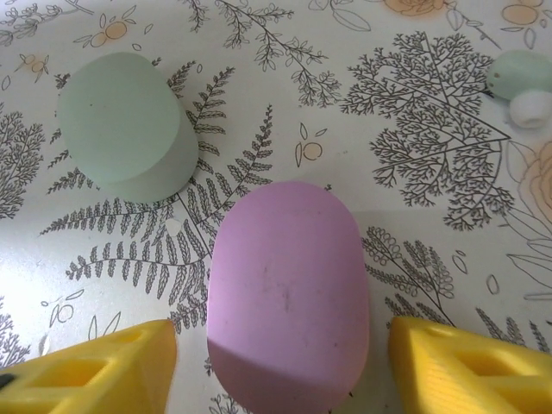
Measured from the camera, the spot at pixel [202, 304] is 11 cm away.
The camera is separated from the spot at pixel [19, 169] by 15 cm.
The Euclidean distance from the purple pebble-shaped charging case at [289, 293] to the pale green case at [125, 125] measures 8 cm.
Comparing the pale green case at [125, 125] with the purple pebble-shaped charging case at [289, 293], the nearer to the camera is the purple pebble-shaped charging case.
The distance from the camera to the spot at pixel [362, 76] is 14 cm.
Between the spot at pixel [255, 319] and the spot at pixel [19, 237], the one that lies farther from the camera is the spot at pixel [19, 237].
